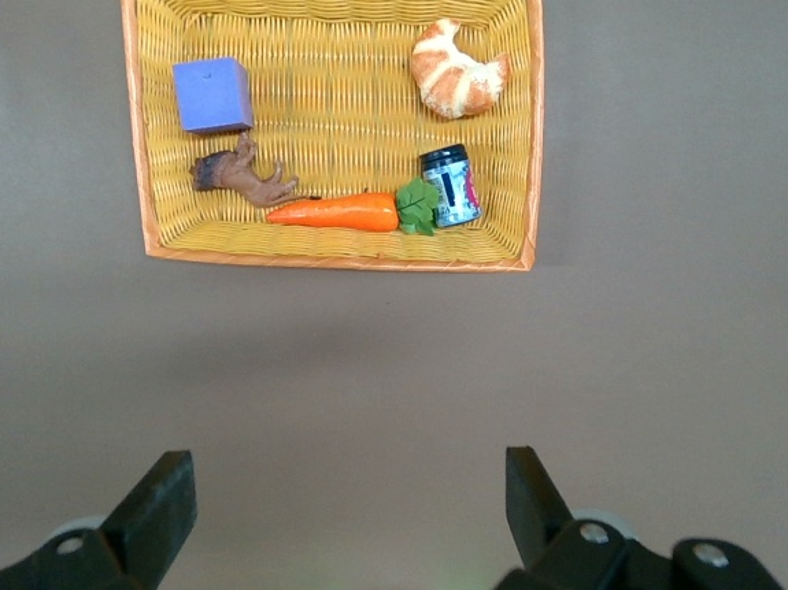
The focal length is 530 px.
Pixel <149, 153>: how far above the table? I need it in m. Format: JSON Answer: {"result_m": 0.060}
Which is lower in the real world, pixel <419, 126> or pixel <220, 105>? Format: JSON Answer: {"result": "pixel <419, 126>"}
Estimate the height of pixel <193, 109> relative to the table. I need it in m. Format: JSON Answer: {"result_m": 0.065}
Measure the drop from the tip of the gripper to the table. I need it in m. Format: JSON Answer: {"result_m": 0.435}
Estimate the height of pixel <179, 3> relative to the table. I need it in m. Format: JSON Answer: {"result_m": 0.030}
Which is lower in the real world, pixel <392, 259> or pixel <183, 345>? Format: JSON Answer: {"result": "pixel <183, 345>"}
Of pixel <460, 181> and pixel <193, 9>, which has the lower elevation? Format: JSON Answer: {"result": "pixel <193, 9>"}
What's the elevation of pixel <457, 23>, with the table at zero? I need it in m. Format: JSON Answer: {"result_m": 0.031}
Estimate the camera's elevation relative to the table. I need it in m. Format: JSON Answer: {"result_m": 0.587}
